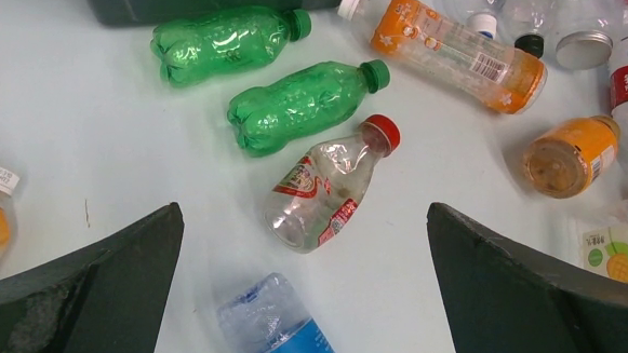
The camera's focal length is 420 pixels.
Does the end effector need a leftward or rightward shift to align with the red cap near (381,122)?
Right.

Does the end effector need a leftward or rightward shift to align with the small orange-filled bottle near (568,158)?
Right.

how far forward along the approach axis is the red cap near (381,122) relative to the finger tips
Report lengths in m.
0.201 metres.

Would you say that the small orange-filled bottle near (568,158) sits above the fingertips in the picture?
Yes.

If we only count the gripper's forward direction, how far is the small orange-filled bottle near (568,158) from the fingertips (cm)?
16.7 centimetres.

